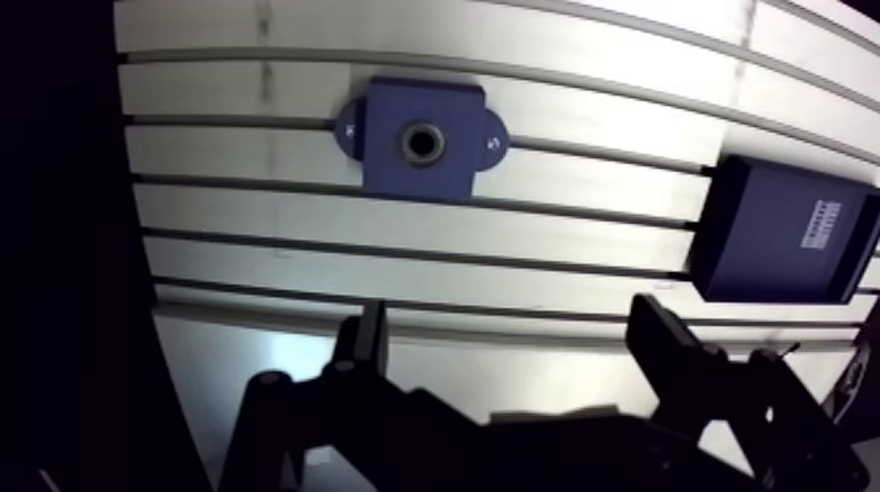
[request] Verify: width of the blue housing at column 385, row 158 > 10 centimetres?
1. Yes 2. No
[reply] 2.
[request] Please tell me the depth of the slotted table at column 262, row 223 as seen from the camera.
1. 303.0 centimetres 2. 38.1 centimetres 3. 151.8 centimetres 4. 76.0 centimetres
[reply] 2.
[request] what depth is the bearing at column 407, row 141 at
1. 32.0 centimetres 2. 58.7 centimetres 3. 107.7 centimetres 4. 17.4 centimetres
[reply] 1.
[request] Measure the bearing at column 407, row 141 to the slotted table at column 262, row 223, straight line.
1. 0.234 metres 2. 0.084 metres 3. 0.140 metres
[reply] 3.
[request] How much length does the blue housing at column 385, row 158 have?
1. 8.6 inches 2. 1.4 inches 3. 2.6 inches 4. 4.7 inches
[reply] 4.
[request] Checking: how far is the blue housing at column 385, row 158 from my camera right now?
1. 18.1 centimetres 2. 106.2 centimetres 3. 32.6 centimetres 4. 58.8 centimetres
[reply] 3.
